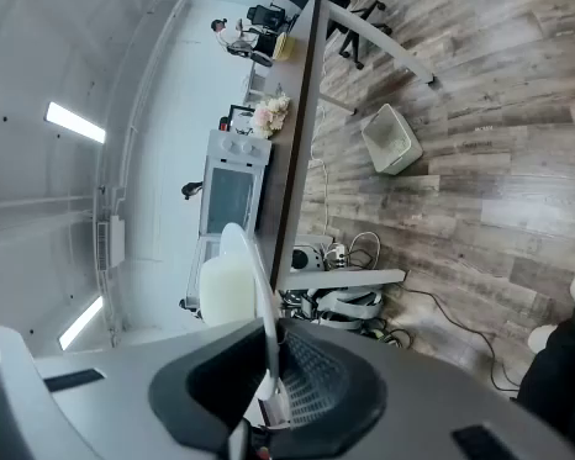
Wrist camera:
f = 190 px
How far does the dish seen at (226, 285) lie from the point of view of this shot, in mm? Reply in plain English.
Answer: Close to 127 millimeters.
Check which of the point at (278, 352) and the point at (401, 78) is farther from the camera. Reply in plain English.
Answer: The point at (401, 78) sits farther back.
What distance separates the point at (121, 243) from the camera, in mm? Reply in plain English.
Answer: Looks like 3054 millimeters.
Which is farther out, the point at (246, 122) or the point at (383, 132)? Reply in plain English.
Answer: The point at (383, 132) is the farther one.
